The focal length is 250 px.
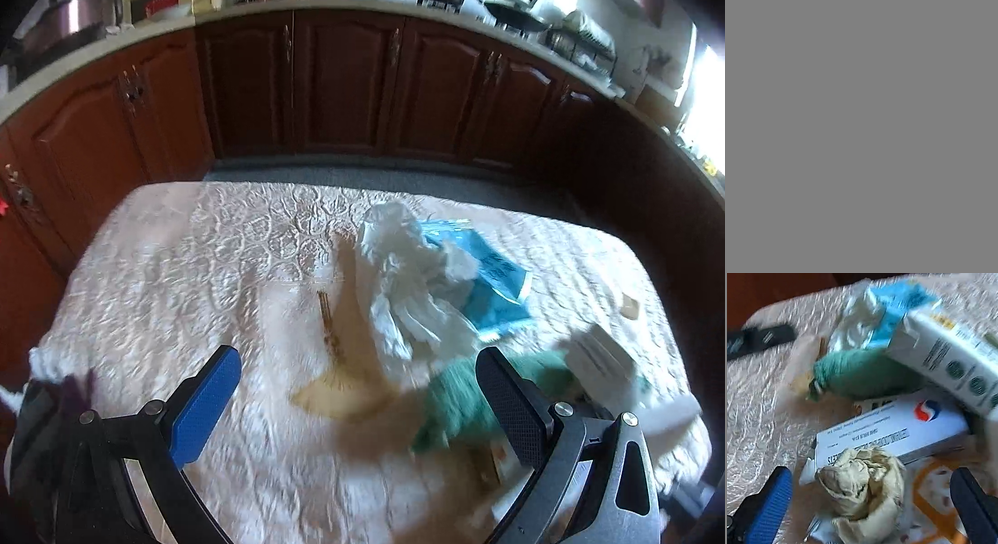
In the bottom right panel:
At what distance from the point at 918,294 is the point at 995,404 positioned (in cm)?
17.5

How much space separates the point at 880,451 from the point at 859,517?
36mm

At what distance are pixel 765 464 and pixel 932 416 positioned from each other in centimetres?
18.0

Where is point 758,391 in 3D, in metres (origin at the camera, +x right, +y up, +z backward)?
(-0.142, 0.023, -0.325)

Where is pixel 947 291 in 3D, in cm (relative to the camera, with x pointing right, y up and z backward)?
(10.8, 14.8, -28.2)

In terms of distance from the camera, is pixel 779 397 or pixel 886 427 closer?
pixel 886 427

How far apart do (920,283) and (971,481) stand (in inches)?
11.91

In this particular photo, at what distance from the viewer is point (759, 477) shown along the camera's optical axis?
9.30 inches

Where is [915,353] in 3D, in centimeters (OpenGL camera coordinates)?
(3.2, 3.3, -14.9)

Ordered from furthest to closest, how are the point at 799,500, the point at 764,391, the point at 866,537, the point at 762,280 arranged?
the point at 762,280
the point at 764,391
the point at 799,500
the point at 866,537

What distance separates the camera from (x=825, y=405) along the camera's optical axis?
0.838ft

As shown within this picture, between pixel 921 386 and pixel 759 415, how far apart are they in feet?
0.686

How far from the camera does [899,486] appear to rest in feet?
0.395

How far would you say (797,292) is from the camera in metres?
1.092

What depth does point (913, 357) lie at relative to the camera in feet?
0.493

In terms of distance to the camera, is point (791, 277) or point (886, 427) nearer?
point (886, 427)

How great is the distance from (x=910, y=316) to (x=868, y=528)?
11.8 cm

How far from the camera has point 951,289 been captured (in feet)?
0.924

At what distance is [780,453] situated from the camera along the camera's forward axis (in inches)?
9.60

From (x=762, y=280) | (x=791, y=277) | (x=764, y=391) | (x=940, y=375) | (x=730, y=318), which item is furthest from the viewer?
(x=791, y=277)

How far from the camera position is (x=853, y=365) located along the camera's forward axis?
0.666ft

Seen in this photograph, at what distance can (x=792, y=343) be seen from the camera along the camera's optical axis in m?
0.356

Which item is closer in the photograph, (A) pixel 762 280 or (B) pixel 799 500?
(B) pixel 799 500
